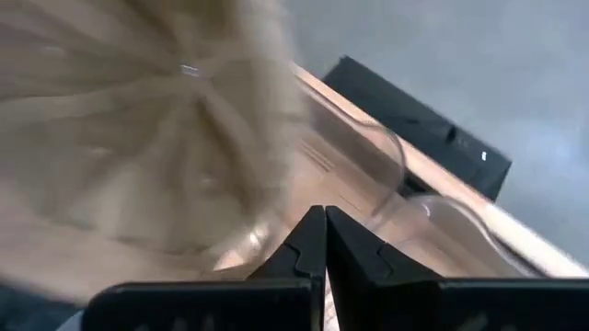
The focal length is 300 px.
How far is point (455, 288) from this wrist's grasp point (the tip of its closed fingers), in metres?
0.075

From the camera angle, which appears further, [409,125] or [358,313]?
[409,125]

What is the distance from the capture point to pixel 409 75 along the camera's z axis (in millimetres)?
1254

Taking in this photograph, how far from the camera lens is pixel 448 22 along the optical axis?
1.285m

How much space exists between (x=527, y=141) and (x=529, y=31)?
1.560ft

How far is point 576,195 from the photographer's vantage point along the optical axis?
0.952 meters

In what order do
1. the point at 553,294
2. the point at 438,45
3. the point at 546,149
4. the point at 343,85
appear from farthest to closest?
1. the point at 438,45
2. the point at 546,149
3. the point at 343,85
4. the point at 553,294

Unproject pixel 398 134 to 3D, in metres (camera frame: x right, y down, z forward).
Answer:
(0.211, -0.067, 0.628)

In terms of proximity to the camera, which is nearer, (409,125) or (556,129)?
(409,125)

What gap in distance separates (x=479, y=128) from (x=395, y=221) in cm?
103.4

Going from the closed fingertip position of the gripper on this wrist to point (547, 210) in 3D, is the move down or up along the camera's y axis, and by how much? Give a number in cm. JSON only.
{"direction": "down", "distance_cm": 12.5}

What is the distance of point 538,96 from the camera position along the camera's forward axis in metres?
1.080

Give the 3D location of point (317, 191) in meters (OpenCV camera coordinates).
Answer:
(0.018, 0.026, 0.304)

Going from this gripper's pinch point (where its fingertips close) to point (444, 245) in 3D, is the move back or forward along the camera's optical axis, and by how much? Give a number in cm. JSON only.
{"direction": "forward", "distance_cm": 14.6}

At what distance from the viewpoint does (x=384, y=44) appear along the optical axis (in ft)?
4.408

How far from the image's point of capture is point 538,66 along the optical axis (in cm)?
111.4

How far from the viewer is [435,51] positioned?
1257 mm

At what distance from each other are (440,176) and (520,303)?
9.87 inches

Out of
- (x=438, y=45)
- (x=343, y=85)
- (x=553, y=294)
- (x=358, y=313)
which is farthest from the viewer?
(x=438, y=45)

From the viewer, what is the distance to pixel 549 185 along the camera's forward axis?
0.980 metres

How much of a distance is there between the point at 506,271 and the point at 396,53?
4.101 feet

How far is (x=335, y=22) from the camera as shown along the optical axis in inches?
57.83

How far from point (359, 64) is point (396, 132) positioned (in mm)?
209

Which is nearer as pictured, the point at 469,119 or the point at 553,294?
the point at 553,294

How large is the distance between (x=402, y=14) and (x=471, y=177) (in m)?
1.075

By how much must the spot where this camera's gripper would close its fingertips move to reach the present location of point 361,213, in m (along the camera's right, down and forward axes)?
(0.048, 0.027, 0.175)

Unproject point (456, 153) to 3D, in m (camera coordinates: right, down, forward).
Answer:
(0.325, -0.027, 0.610)
